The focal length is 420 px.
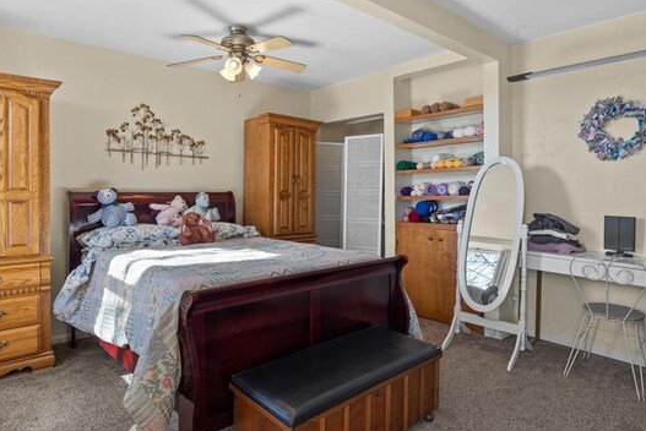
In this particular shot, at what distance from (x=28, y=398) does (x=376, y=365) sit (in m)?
2.25

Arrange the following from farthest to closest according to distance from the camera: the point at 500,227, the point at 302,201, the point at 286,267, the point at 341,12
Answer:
the point at 302,201 > the point at 500,227 > the point at 341,12 > the point at 286,267

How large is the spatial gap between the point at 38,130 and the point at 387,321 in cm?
293

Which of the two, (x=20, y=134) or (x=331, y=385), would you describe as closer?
(x=331, y=385)

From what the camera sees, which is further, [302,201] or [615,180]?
[302,201]

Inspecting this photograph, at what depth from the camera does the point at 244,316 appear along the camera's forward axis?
216cm

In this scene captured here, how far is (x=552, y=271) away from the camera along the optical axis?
11.3 feet

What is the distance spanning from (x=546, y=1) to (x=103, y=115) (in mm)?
3882

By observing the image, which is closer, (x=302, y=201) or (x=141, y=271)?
(x=141, y=271)

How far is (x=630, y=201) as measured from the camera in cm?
336

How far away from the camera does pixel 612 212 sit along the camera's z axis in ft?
11.3

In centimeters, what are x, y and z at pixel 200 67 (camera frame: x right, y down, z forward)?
(-137, -165, 452)

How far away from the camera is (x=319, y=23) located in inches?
133

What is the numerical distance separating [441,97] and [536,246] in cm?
191

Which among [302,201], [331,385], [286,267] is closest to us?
[331,385]

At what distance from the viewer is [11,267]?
2942mm

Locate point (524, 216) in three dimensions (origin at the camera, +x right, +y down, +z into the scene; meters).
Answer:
(1.86, 0.00, 3.93)

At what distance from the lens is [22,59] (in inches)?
136

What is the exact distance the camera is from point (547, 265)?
3.46 m

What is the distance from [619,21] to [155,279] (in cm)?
396

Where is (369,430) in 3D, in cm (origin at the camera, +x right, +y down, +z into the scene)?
(23, 106, 212)

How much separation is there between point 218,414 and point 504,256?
2.66 meters

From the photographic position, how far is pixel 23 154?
2.97 meters
